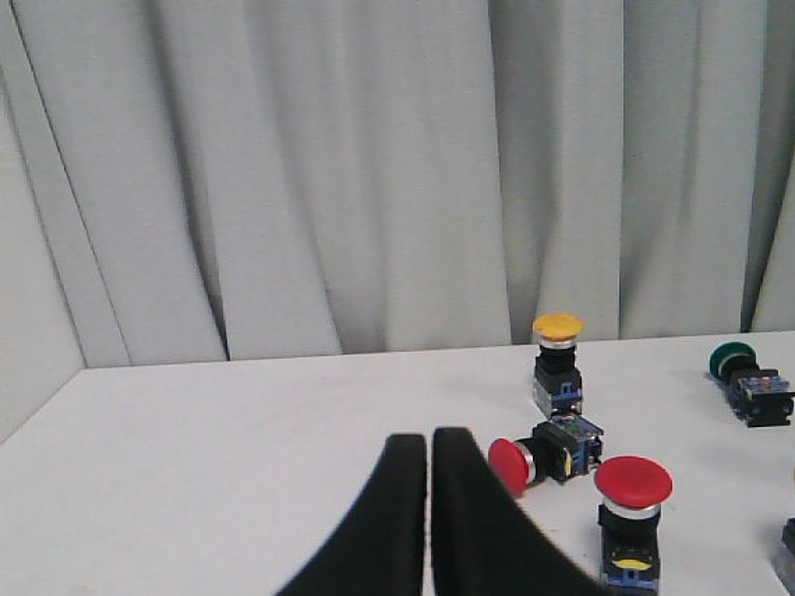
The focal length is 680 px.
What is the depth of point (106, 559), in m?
0.432
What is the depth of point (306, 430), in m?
0.558
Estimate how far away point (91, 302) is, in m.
0.666
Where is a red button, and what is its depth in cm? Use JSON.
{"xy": [636, 482], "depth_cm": 34.6}
